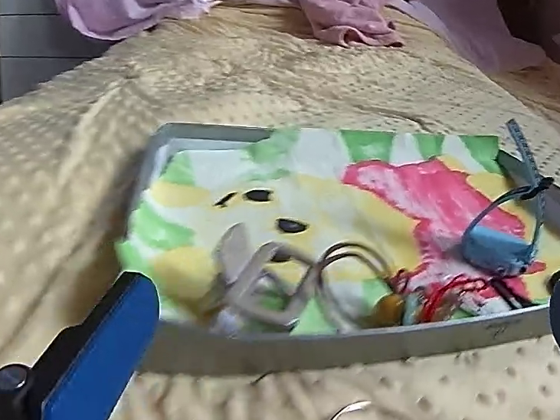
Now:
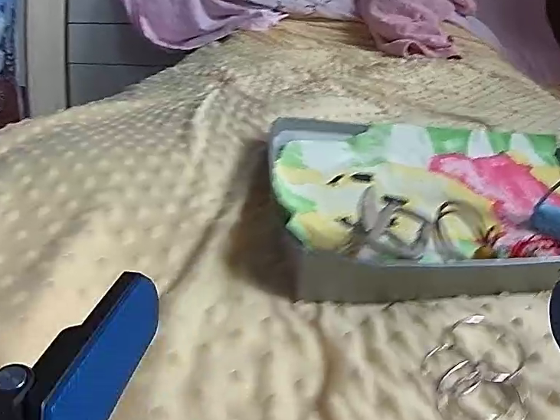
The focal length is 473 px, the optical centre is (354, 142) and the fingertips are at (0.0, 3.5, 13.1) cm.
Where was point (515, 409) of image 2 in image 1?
out of view
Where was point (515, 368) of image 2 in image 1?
out of view
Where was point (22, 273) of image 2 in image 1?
out of view
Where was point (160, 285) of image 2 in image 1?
out of view
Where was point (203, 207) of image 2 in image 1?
[58, 242]
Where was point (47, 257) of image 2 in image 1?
out of view
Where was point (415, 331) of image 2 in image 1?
out of view
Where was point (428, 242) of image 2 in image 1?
[309, 300]
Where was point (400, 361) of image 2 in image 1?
out of view
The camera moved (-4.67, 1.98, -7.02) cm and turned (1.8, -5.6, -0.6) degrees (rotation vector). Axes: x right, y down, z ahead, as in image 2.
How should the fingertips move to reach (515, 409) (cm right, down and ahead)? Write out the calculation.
In image 1: out of view, so can't triangulate
Depth by eye ≈ 19.2 cm
Right of the camera ≈ 7.7 cm
Down from the camera ≈ 12.9 cm
Offset = (right, down, depth) − fingertips = (7.7, 12.9, 19.2) − (0.0, 3.5, 13.1) = (7.7, 9.4, 6.1) cm
Between the fingers? no
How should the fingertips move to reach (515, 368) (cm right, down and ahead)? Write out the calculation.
In image 1: out of view, so can't triangulate
Depth by eye ≈ 21.7 cm
Right of the camera ≈ 8.4 cm
Down from the camera ≈ 11.8 cm
Offset = (right, down, depth) − fingertips = (8.4, 11.8, 21.7) − (0.0, 3.5, 13.1) = (8.4, 8.3, 8.6) cm
Between the fingers? no
